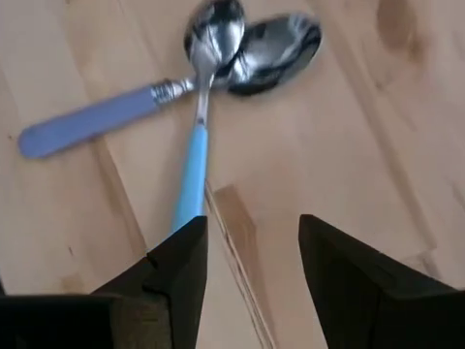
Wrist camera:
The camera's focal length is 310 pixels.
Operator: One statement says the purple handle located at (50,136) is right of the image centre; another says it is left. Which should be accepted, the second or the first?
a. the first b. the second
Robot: b
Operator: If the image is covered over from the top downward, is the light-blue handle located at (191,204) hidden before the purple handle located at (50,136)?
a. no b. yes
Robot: a
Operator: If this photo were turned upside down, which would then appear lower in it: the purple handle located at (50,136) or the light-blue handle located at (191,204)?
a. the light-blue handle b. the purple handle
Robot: b
